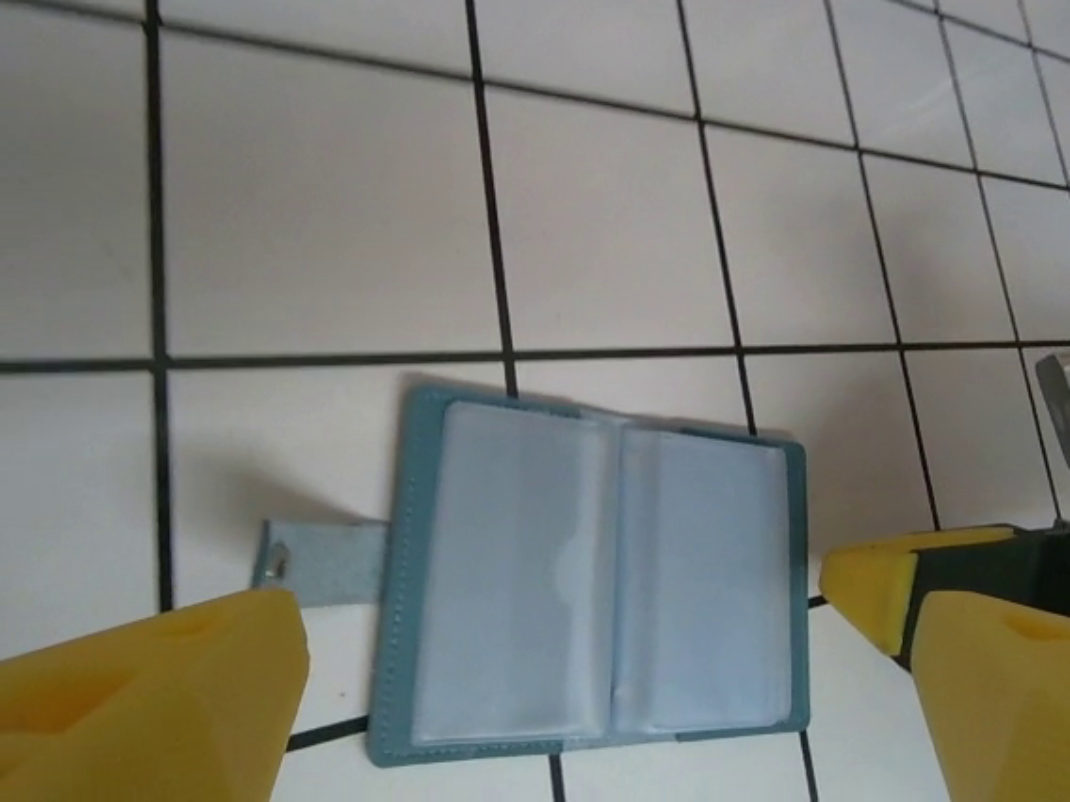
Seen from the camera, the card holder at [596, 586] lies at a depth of nine inches.
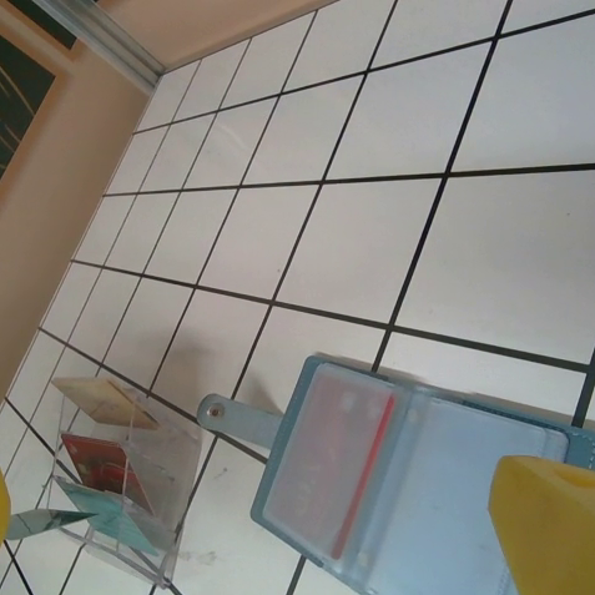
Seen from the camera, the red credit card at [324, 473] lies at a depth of ten inches.
